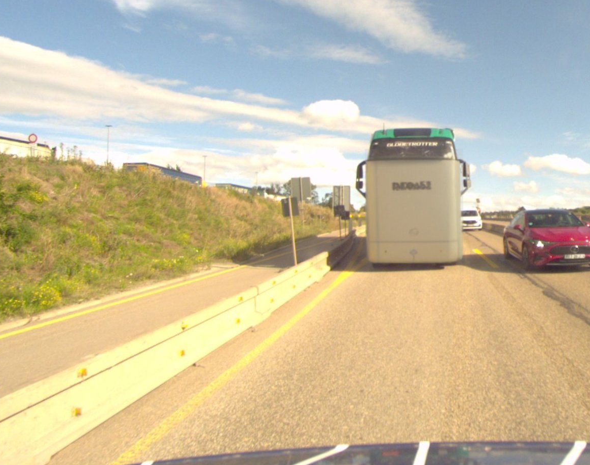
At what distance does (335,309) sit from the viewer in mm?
8076

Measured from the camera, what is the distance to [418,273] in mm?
11439

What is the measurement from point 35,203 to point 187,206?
34.5 ft

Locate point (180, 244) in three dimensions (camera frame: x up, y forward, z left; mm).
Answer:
(-431, 21057, 4252)

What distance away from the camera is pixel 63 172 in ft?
68.8

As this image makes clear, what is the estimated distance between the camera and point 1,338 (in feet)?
25.9

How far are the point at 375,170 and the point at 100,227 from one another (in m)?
9.85

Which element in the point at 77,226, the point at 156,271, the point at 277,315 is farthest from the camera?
the point at 77,226

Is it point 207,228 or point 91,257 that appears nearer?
point 91,257

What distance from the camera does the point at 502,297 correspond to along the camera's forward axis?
771 cm

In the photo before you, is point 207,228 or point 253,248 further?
point 207,228

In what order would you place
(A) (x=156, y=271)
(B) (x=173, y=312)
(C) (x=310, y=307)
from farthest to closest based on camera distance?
(A) (x=156, y=271) > (B) (x=173, y=312) > (C) (x=310, y=307)

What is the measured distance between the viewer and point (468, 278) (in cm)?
1028

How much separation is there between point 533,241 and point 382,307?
499 centimetres

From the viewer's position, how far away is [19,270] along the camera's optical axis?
12685 millimetres

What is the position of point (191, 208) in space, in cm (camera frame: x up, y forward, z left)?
(140, 2799, 512)

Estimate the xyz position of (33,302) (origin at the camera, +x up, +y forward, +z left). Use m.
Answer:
(-1.08, 8.78, 3.84)

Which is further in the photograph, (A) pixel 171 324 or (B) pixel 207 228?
(B) pixel 207 228

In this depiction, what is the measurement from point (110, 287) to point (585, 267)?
10998 mm

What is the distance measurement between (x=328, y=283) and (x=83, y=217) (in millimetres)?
10669

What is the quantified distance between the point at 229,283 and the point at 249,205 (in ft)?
77.7

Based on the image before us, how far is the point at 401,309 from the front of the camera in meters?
7.61

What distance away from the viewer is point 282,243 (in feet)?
76.5
